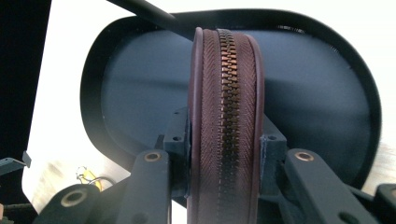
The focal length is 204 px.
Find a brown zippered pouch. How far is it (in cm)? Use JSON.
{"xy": [226, 116], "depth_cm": 7.7}
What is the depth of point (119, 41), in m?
0.259
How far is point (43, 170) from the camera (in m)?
0.397
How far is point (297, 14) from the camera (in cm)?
11.8
